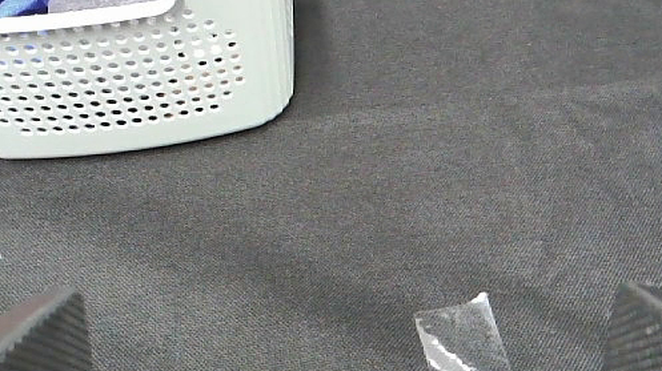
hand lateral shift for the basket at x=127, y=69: left: 5.1 inches
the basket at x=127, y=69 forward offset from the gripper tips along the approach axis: 11.6 inches
